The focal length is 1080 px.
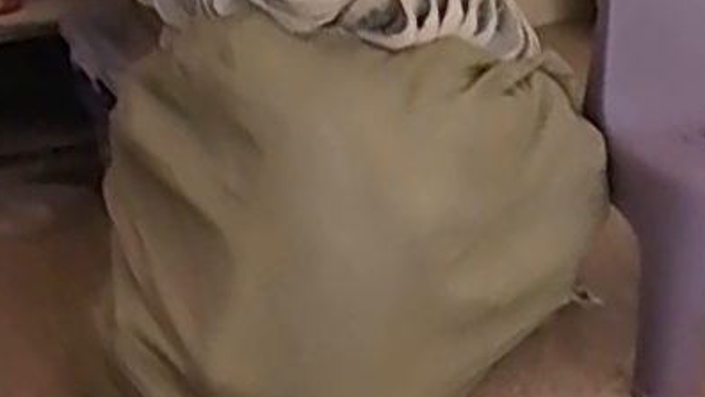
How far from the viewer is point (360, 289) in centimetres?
115.5

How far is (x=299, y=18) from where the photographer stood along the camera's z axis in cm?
112.3

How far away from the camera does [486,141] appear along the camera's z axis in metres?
1.18

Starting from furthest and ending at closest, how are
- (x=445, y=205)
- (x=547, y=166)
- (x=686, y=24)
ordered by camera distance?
(x=686, y=24) → (x=547, y=166) → (x=445, y=205)

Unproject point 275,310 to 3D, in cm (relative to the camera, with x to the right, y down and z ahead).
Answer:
(-8.3, 12.1, 116.0)

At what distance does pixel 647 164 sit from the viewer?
146.1cm

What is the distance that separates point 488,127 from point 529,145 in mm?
97

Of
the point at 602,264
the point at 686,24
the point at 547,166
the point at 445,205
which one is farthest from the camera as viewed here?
the point at 602,264

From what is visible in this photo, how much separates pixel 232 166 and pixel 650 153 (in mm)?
617

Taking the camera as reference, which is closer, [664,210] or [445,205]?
[445,205]

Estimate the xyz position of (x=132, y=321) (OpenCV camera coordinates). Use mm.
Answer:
(-239, 134, 1176)

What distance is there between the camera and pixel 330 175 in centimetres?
115.2

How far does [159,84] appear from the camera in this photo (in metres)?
1.16

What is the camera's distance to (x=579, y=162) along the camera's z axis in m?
1.36

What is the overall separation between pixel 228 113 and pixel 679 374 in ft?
2.28

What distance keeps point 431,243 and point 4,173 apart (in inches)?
36.53

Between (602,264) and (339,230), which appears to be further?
(602,264)

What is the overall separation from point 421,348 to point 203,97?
358 millimetres

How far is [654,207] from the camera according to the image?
1.46 m

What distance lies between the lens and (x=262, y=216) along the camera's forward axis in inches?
45.91

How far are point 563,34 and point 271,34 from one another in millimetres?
1236

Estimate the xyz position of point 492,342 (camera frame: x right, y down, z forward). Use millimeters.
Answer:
(165, 170, 1271)

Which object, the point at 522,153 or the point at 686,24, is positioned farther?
the point at 686,24
